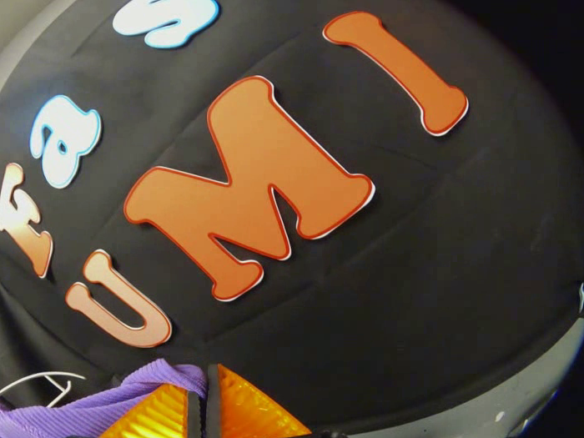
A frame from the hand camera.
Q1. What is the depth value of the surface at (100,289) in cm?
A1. ~50.5 cm.

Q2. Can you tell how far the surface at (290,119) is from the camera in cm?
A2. ~42.6 cm.

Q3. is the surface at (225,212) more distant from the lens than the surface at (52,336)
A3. No.

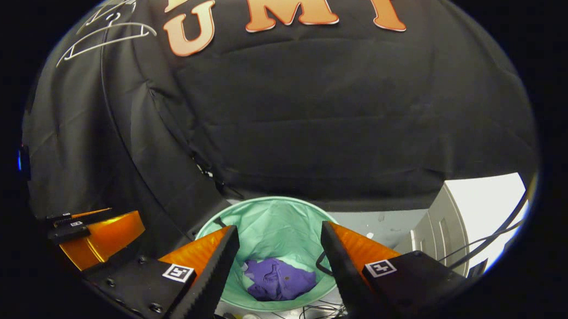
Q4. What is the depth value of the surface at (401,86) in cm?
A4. ~56.6 cm.

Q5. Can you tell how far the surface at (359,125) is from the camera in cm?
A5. ~72.7 cm.

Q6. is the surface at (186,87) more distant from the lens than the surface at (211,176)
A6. No.

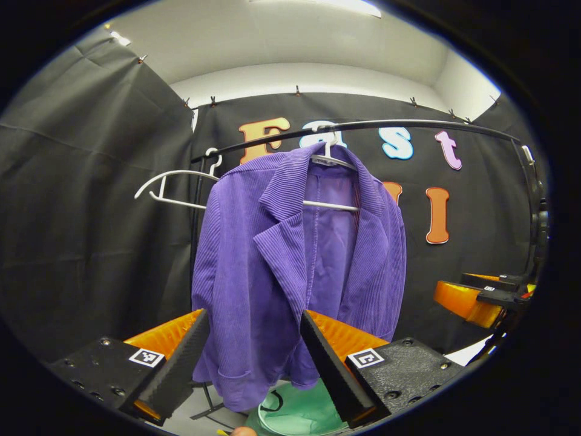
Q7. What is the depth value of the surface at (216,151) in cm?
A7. ~45.5 cm.

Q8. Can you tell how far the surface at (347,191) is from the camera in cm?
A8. ~34.8 cm.

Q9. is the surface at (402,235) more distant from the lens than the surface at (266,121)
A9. No.

